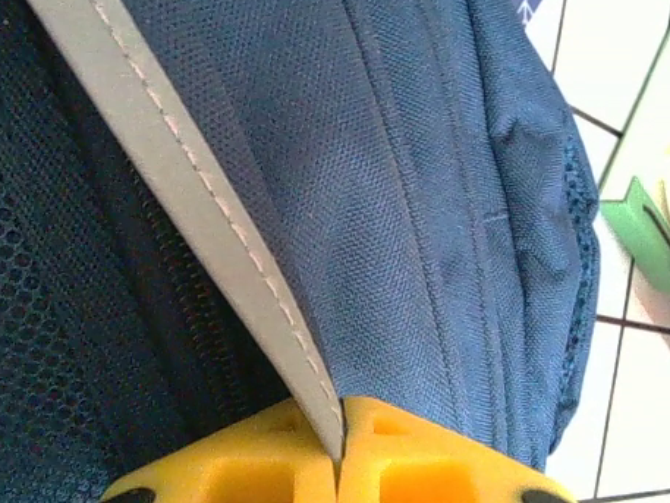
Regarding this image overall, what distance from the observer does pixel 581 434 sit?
1.043ft

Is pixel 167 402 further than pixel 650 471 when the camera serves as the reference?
No

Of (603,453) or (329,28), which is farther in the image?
(603,453)

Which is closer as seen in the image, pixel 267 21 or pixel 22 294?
pixel 22 294

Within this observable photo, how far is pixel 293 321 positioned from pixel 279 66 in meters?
0.052

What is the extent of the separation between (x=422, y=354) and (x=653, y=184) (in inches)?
9.70

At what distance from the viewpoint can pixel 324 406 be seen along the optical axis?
0.074m

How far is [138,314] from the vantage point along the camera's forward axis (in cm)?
8.9

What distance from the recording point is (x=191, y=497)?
0.065 meters

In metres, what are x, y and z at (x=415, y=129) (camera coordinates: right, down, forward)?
(0.017, -0.026, 0.125)

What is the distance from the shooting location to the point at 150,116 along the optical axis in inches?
2.32

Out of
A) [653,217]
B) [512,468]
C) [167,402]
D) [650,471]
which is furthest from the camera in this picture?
[650,471]

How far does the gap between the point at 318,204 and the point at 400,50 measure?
0.043 m

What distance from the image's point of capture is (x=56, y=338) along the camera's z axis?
83 millimetres

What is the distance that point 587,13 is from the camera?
288 millimetres

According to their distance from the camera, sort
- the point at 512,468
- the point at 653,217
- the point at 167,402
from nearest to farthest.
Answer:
the point at 512,468
the point at 167,402
the point at 653,217

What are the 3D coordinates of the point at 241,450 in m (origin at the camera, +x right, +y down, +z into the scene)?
(-0.012, 0.025, 0.074)

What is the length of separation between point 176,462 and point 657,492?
0.395 meters

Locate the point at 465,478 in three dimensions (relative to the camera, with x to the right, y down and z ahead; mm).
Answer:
(15, 27, 71)

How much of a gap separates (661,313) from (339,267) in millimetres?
321

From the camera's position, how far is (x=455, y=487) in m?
0.073

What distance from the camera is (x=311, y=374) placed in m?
0.073

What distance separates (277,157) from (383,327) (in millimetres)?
37
